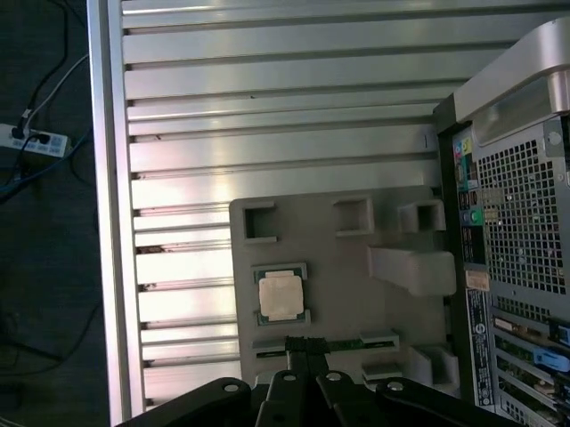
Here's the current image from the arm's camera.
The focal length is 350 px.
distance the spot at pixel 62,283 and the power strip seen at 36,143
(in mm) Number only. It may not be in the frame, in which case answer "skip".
471
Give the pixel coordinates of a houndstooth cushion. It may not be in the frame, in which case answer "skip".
skip
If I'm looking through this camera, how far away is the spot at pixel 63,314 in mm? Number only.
1154
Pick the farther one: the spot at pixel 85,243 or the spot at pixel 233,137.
spot at pixel 85,243
